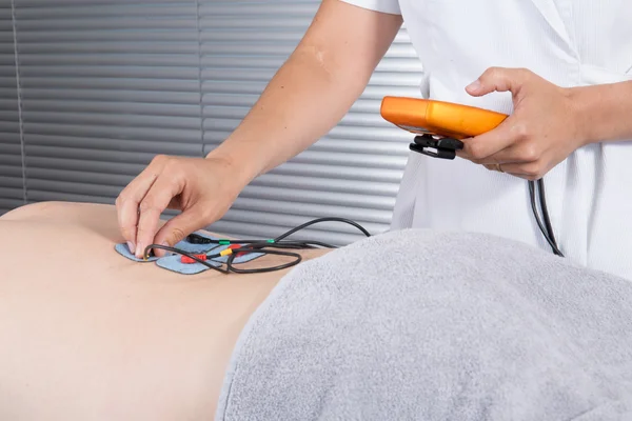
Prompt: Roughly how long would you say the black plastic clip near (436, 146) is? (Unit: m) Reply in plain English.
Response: End to end, the black plastic clip near (436, 146) spans about 0.06 metres.

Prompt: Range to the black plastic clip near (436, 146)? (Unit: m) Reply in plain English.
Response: The estimated depth of the black plastic clip near (436, 146) from the camera is 1.43 metres.

